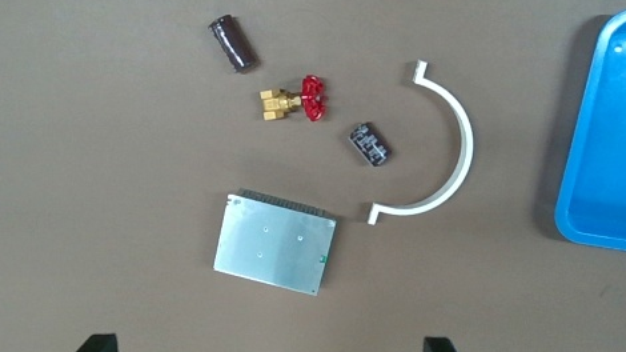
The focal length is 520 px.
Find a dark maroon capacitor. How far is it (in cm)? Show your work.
Location: (225, 30)
Opposite edges: (219, 17), (250, 69)
Size in pixels = sqrt((250 - 219)**2 + (69 - 17)**2) = 61 px
Physical size ~ 6.6 cm
Depth = focal length * physical size / size in pixels = 520 * 6.6 / 61 = 56.3 cm
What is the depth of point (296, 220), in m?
0.604
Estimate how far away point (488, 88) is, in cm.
59.7
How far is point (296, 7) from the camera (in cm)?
59.4
